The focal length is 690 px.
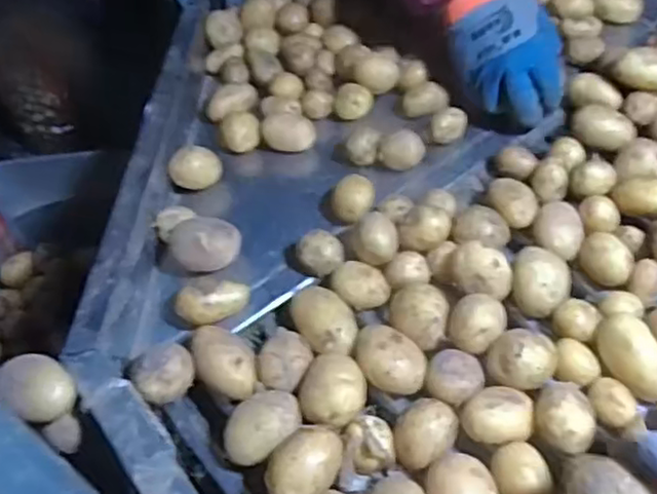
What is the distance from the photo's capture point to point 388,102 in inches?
27.52

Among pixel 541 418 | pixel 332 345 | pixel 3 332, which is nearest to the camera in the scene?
pixel 541 418

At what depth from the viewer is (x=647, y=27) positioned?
0.720m

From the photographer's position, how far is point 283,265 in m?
0.578

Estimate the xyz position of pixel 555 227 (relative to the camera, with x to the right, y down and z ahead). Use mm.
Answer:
(177, -15, 531)

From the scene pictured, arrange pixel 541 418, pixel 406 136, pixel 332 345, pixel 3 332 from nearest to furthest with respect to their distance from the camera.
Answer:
pixel 541 418, pixel 332 345, pixel 406 136, pixel 3 332

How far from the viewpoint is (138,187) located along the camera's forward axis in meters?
0.582

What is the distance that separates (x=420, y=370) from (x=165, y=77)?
1.279ft

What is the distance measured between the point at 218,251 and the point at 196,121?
212 millimetres

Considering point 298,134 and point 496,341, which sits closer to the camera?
point 496,341

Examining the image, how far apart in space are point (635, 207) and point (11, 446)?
478 millimetres

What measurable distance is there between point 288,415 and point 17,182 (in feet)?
2.041

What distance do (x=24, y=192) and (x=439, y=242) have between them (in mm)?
629

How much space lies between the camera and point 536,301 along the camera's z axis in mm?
511

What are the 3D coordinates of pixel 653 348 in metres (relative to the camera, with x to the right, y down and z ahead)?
(0.219, 0.069, 0.461)

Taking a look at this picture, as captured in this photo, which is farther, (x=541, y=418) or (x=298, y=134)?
(x=298, y=134)

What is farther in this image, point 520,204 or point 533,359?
point 520,204

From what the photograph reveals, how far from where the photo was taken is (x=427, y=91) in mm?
669

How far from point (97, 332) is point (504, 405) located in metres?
0.289

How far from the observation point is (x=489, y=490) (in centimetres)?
41.7

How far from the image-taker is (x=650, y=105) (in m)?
0.608

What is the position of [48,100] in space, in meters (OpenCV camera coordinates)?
(-0.620, -0.326, 1.528)

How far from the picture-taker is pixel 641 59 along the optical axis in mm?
597
